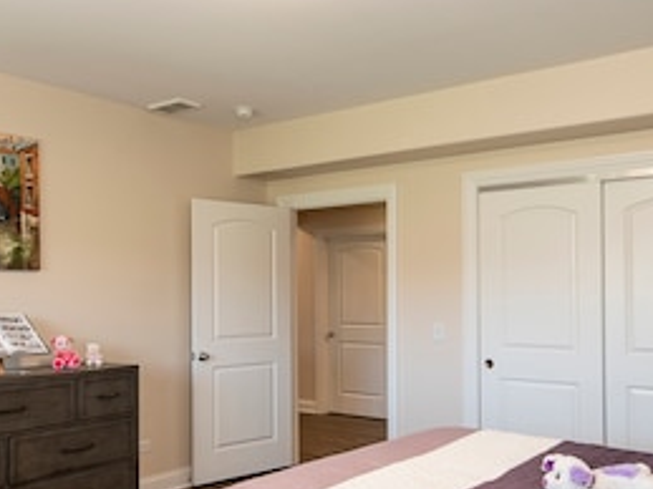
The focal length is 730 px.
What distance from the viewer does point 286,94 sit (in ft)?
14.1

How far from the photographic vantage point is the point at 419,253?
4699mm

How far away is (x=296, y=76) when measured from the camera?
13.0 feet

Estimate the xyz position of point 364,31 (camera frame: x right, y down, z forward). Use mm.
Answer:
(158, -938, 3307)

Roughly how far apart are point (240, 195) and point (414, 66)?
1.93m

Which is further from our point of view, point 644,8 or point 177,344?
point 177,344

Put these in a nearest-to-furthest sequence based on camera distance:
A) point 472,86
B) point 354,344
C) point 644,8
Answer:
point 644,8
point 472,86
point 354,344

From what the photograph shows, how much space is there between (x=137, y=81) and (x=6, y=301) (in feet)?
4.53

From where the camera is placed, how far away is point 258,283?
5.08 metres

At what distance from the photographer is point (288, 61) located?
3.71 meters

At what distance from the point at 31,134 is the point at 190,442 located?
7.19 feet

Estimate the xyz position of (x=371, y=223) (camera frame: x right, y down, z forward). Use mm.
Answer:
(458, -209, 7735)

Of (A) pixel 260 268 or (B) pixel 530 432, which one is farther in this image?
(A) pixel 260 268

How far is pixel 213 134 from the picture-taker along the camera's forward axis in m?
5.10

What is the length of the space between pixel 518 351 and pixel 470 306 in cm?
39

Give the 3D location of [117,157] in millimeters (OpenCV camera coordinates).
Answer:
(-1296, -526, 4451)

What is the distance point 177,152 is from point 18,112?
114cm

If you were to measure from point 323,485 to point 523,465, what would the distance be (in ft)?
2.46

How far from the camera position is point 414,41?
11.3 feet

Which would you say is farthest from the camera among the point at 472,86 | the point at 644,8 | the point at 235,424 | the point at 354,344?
the point at 354,344

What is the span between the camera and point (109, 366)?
377 cm

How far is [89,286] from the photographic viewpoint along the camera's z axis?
4244 mm

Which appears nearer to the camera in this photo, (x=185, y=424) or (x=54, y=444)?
(x=54, y=444)
